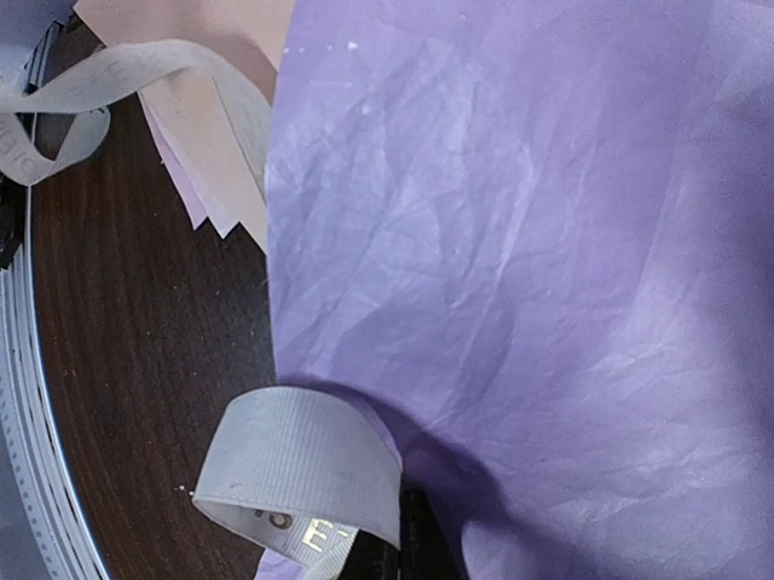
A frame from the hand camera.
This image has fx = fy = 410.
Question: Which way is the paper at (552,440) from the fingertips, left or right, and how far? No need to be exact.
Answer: right: 0.03 m

